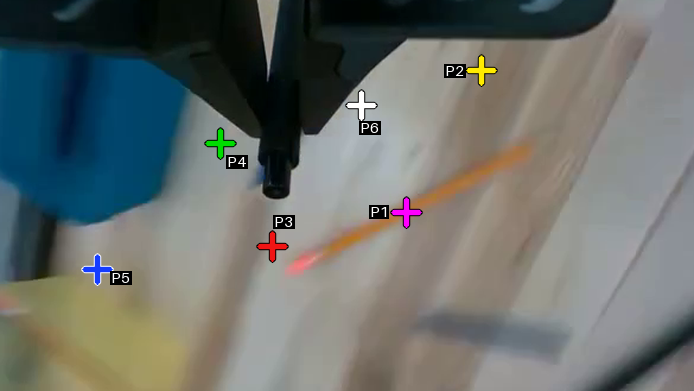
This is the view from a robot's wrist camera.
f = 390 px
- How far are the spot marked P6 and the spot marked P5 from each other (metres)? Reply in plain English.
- It comes to 0.302 metres.
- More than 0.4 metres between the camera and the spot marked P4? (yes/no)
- No.
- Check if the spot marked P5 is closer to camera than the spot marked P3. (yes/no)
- No.
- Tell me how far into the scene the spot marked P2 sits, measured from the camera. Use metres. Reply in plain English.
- The depth is 0.231 metres.
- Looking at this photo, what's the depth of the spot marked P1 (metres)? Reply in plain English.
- It's 0.254 metres away.
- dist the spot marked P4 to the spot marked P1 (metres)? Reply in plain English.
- Just about 0.155 metres.
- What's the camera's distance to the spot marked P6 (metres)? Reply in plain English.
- About 0.259 metres.
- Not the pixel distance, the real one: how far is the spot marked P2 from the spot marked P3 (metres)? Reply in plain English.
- That's roughly 0.191 metres.
